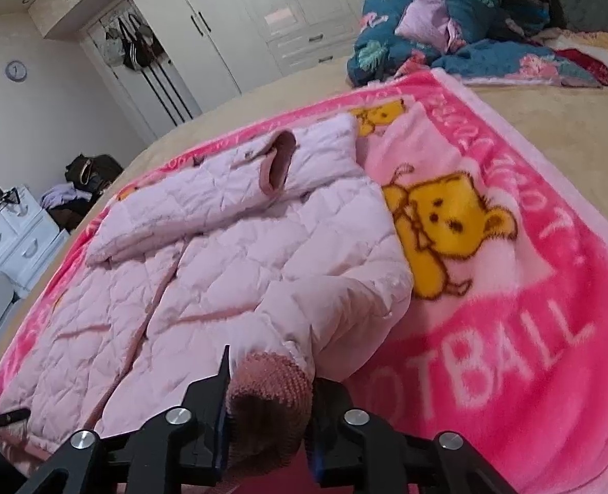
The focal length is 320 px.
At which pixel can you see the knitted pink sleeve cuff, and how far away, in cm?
(269,383), 7.9 cm

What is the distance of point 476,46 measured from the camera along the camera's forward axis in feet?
2.190

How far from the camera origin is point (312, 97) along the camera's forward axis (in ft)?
3.220

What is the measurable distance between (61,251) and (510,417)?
4.017 feet

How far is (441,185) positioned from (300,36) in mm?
2550

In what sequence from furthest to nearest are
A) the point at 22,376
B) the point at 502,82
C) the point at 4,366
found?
the point at 502,82 → the point at 4,366 → the point at 22,376

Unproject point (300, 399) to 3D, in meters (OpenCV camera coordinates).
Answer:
(0.000, 0.041, 0.079)

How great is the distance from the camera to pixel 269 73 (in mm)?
2433

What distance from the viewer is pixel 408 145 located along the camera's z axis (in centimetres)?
44.6

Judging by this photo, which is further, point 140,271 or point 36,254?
point 36,254

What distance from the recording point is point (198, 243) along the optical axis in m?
0.404

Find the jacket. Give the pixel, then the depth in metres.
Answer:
(244,259), 0.325 metres

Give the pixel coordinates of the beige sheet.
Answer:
(604, 146)

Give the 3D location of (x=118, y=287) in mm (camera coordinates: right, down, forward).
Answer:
(-272, 55, 403)

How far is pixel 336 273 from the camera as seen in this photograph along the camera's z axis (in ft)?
0.832

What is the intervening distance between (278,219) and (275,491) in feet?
0.927

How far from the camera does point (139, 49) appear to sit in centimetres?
253.1

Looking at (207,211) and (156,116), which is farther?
(156,116)

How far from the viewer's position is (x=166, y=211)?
1.413 ft

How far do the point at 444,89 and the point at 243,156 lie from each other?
19.97 inches

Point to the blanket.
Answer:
(526,326)
